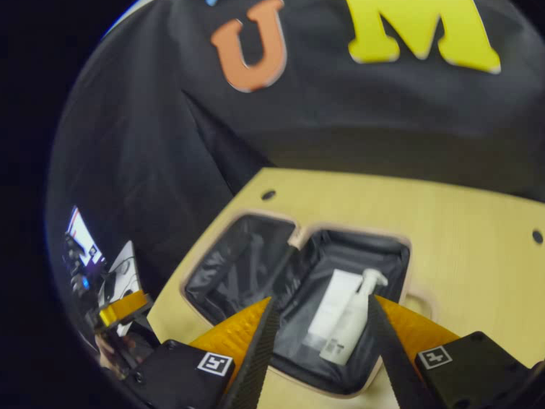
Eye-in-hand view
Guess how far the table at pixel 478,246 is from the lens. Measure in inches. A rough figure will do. Approx. 14 inches
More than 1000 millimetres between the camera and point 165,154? No
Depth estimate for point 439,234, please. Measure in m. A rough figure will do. Approx. 0.41 metres
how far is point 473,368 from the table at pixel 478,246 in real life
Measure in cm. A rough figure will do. Approx. 47 centimetres
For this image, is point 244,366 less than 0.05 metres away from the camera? No
